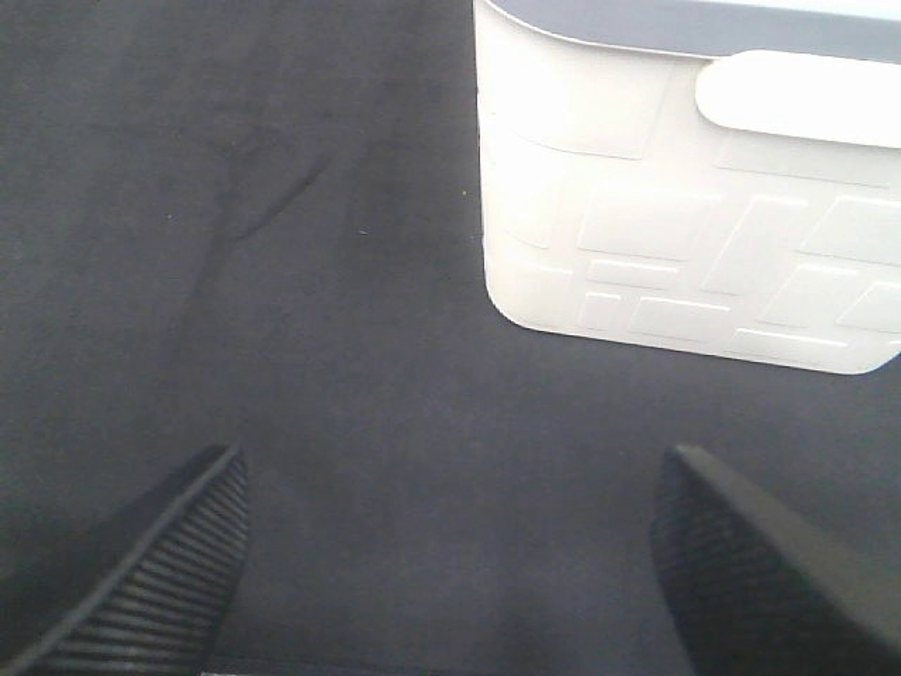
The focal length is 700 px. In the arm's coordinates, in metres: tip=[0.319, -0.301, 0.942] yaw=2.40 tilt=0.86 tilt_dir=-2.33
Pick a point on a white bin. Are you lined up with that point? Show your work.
White bin: at (691, 211)
Where the gripper would land if lowered vertically: (429, 617)
Error right in the image ≈ 0.096 m
Error up in the image ≈ 0.130 m
Image right, in the arm's axes = (cos(yaw), sin(yaw)) = (cos(2.40), sin(2.40)) = (-0.737, 0.675)
Image up, in the arm's axes = (-sin(yaw), cos(yaw)) = (-0.675, -0.737)
Move = error right · image right + error up · image up = 0.096 · (-0.737, 0.675) + 0.130 · (-0.675, -0.737) = (-0.159, -0.031) m
Target = tip + move = (0.319, -0.301) + (-0.159, -0.031) = (0.160, -0.332) m
Distance to move = √((-0.159)² + (-0.031)²) = 0.162 m
Lined up (within 0.02 m)? 0.162 ≥ 0.02, so no
